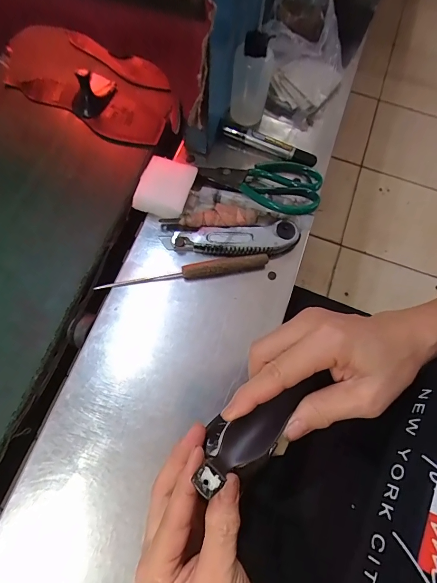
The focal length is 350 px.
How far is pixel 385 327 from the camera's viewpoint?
245 mm

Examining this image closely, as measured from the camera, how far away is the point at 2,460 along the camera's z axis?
1.158 feet

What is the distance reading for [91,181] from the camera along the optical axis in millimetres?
475

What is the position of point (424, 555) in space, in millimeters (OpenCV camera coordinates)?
(108, 139, 182)

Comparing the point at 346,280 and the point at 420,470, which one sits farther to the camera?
the point at 346,280

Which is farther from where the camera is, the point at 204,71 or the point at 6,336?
the point at 6,336

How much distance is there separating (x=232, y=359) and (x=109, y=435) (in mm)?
148

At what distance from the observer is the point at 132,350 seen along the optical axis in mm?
373

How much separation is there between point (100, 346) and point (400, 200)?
4.429 feet

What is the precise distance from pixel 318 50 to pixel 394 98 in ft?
4.476

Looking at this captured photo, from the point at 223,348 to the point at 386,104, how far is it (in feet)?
5.476

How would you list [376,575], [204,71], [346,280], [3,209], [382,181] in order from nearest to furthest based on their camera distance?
[376,575]
[204,71]
[3,209]
[346,280]
[382,181]

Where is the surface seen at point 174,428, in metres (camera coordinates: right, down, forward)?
(-0.045, 0.140, 0.354)

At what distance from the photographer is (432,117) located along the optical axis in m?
1.393

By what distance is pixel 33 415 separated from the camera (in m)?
0.371

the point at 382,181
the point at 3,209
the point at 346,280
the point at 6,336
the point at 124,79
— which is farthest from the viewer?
the point at 382,181

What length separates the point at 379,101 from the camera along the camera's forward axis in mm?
1593

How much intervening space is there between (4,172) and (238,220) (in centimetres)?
32.7

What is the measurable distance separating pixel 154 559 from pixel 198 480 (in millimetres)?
58

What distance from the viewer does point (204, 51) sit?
1.091ft

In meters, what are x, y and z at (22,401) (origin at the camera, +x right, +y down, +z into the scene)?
(-0.209, 0.117, 0.370)

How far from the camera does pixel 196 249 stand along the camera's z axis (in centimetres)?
41.4
